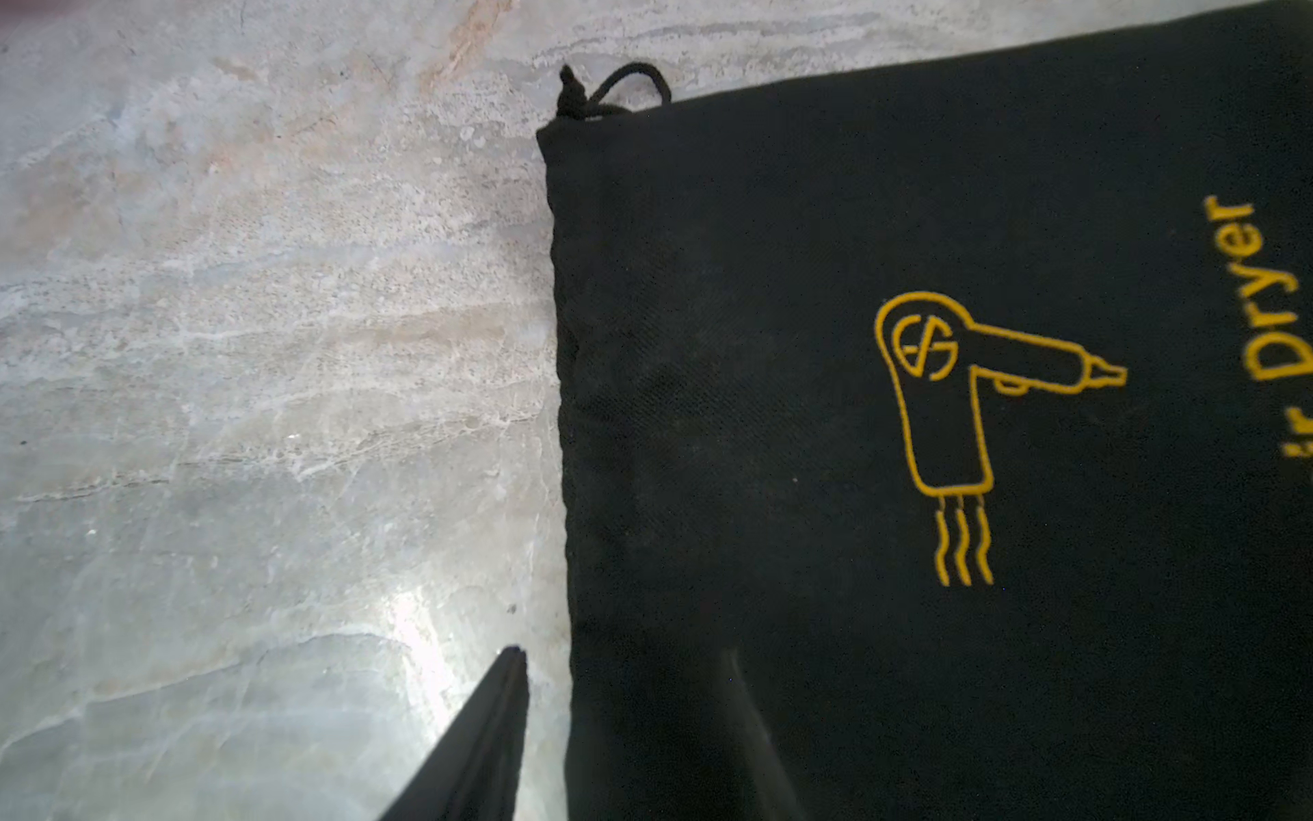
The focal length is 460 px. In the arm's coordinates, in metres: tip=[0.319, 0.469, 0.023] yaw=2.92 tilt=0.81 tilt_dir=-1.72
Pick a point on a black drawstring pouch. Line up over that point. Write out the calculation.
Black drawstring pouch: at (937, 306)
Going straight down, the gripper lands at: (634, 665)
Error right in the picture ≈ 0.081 m
Error up in the picture ≈ 0.082 m
Picture right, in the arm's axes = (cos(yaw), sin(yaw)) = (cos(2.92), sin(2.92)) = (-0.976, 0.220)
Picture up, in the arm's axes = (-sin(yaw), cos(yaw)) = (-0.220, -0.976)
Move = error right × picture right + error up × picture up = 0.081 × (-0.976, 0.220) + 0.082 × (-0.220, -0.976) = (-0.097, -0.062) m
Goal = tip + move = (0.319, 0.469) + (-0.097, -0.062) = (0.222, 0.407) m
Distance to move = √((-0.097)² + (-0.062)²) = 0.115 m
Lined up before the move (within 0.02 m)? 0.115 ≥ 0.02, so no
